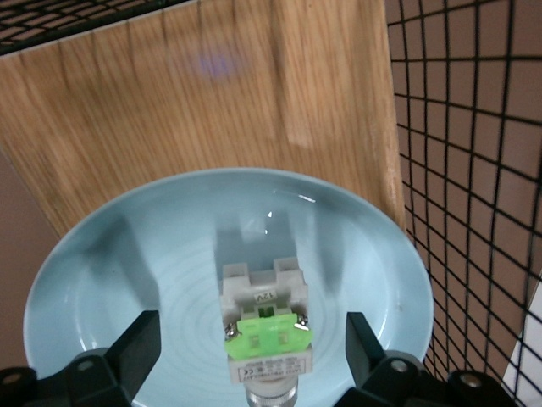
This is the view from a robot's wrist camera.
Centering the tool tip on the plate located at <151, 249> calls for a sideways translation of 4.3 centimetres to the left.
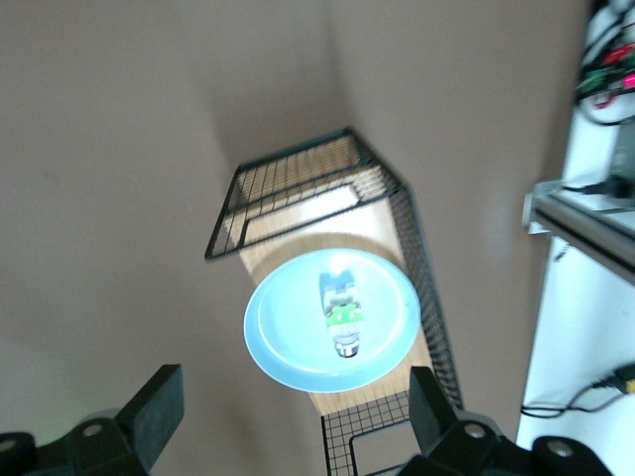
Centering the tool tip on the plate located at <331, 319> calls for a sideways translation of 2.1 centimetres to the right.
